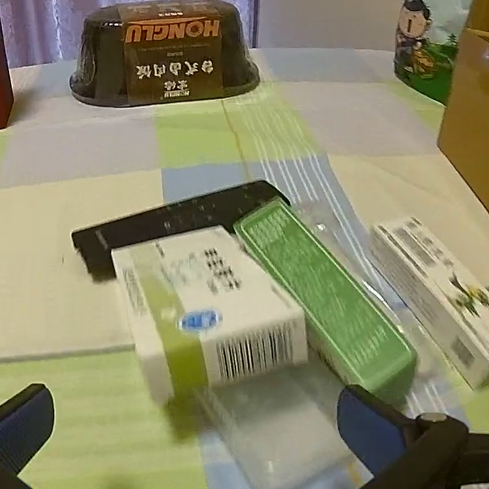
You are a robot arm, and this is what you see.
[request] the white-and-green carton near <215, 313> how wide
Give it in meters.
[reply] About 0.07 meters, judging by the image.
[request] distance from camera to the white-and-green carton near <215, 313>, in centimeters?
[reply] Somewhere near 21 centimeters.
